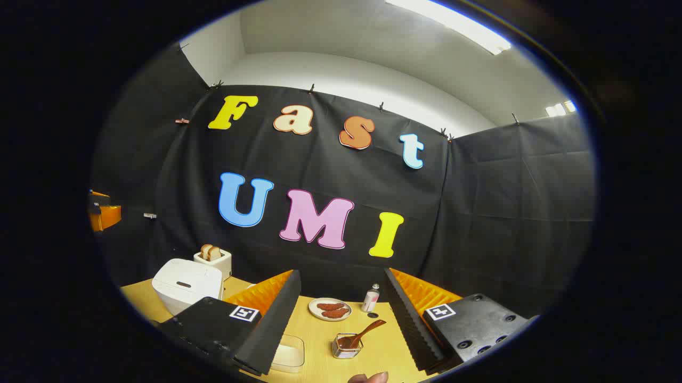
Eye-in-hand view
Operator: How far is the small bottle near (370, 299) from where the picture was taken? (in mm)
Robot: 638 mm
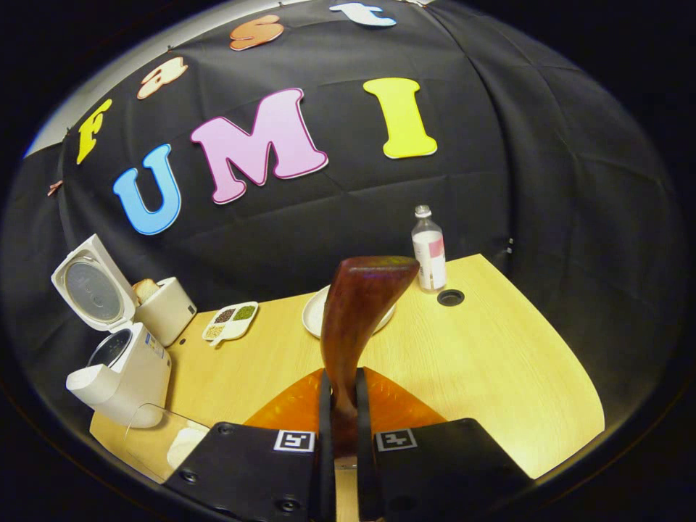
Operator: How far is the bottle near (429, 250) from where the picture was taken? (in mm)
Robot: 401 mm
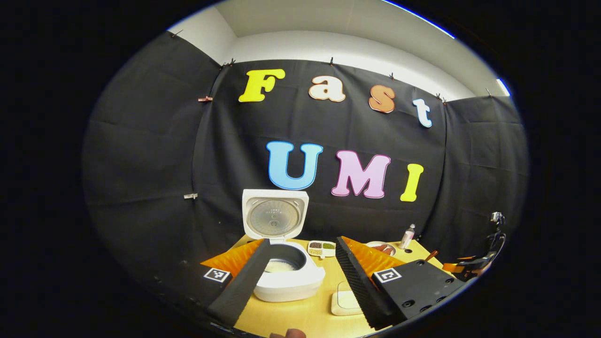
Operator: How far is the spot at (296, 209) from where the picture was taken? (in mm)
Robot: 540 mm
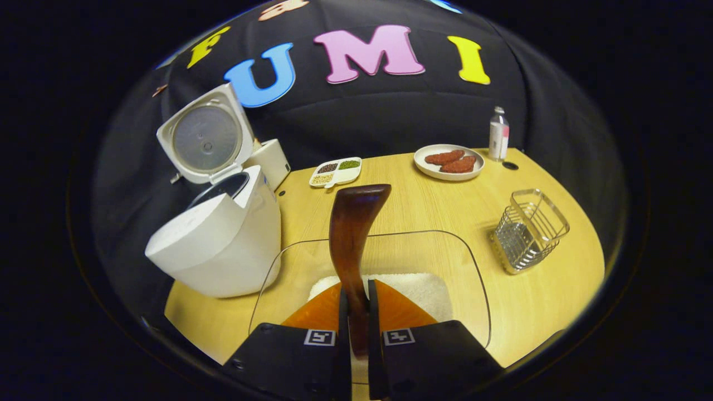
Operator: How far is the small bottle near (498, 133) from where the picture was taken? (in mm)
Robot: 349 mm
